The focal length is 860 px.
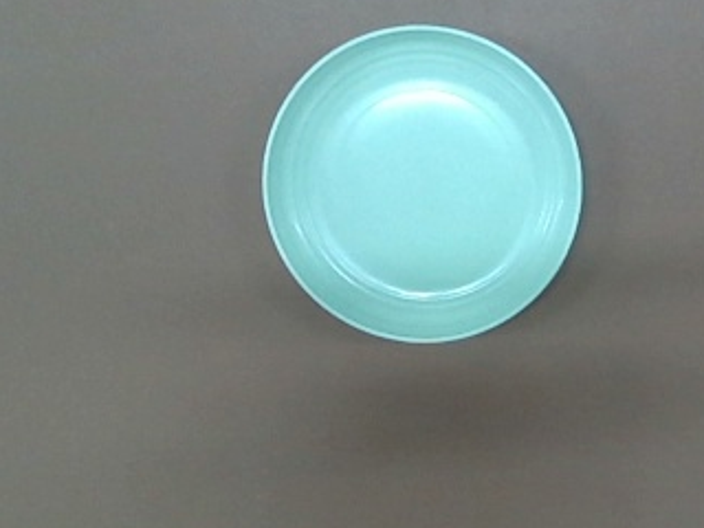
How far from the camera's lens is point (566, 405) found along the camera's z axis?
0.56 metres

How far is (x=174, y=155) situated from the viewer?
0.57m

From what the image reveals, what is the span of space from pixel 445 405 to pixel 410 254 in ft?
0.35

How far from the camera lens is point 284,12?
1.783ft

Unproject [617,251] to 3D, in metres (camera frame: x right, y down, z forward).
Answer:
(0.172, -0.008, 0.538)

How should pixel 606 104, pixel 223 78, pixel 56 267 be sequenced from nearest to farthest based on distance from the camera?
pixel 606 104 → pixel 223 78 → pixel 56 267

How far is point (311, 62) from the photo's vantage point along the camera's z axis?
0.55 meters

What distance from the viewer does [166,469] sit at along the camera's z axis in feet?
2.02

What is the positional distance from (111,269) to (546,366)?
0.968 feet

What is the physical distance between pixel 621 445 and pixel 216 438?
27.6cm

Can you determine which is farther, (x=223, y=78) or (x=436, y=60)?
(x=223, y=78)

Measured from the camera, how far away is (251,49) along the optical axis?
0.55 metres

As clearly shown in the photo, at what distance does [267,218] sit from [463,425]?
0.19 meters

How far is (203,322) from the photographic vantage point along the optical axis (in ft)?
1.94

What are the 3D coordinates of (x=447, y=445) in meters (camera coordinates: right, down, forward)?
(0.066, 0.123, 0.581)

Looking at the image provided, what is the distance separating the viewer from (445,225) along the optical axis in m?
0.55

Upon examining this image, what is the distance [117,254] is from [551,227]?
285mm

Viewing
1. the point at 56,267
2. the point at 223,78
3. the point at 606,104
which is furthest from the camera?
the point at 56,267

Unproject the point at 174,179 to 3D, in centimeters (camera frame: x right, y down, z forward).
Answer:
(-11.2, -5.5, 57.6)

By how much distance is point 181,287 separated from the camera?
59.0cm

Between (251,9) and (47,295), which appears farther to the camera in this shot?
(47,295)

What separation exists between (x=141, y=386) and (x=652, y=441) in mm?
347
